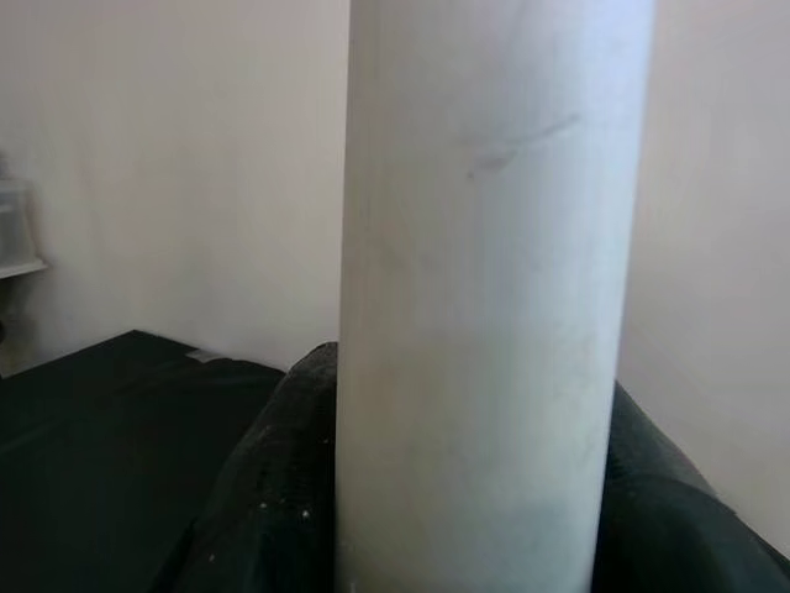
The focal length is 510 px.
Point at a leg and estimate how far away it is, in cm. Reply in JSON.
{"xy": [489, 283], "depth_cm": 5.4}
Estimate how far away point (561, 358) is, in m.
0.055
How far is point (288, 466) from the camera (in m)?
0.061
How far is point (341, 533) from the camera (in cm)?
6.3
